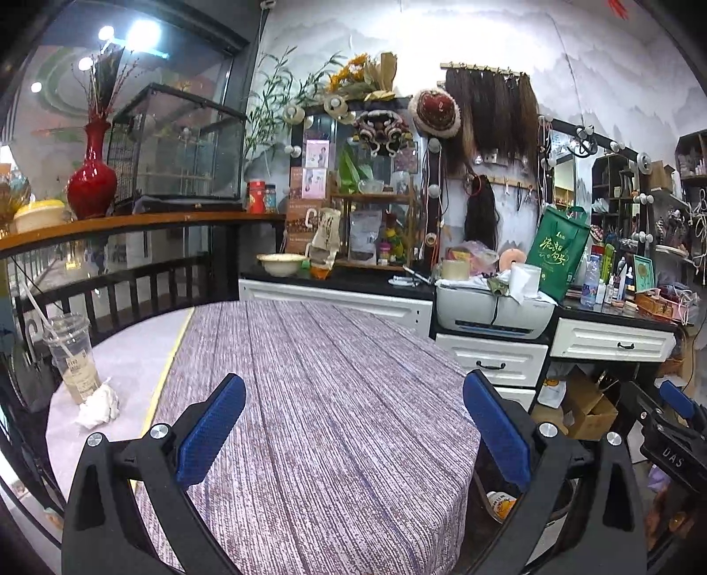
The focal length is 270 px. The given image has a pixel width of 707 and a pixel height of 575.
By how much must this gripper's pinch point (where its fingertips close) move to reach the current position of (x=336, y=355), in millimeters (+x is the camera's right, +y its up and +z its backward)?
(-33, -77, -376)

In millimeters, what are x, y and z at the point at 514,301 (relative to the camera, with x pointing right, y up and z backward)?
(496, -15, -741)

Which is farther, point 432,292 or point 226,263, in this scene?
point 226,263

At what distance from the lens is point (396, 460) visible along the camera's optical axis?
0.26 meters

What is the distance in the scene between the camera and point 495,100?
0.90 m

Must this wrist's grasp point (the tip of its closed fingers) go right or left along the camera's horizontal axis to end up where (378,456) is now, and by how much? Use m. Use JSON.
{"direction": "right", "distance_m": 0.026}

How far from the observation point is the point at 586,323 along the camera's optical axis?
71.6 cm

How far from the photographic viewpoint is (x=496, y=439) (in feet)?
0.25

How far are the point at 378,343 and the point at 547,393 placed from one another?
95.9cm

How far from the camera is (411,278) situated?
1.02 meters

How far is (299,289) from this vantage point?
39.34 inches

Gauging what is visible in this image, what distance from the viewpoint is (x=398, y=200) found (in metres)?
1.01

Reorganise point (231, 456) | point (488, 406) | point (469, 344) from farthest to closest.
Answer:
point (469, 344), point (231, 456), point (488, 406)

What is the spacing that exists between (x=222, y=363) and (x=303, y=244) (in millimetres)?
895

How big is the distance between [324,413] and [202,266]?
5.128 ft

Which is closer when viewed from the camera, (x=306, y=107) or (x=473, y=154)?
(x=473, y=154)

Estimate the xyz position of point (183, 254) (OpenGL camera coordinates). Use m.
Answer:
(-1.040, 0.261, -1.404)

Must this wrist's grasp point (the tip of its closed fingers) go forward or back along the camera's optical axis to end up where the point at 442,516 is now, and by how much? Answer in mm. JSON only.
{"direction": "forward", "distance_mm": 49}

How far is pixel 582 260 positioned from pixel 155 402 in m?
1.47

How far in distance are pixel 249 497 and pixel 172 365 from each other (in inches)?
12.58

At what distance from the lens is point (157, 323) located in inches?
22.58

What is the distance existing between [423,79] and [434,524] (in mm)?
1568

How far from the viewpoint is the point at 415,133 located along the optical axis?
3.488 feet

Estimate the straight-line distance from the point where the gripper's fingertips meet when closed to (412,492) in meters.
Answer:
0.19

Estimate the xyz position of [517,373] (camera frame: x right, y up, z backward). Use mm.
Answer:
(594, -277, -834)

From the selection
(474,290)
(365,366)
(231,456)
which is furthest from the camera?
(474,290)

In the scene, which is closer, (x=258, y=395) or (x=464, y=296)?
(x=258, y=395)
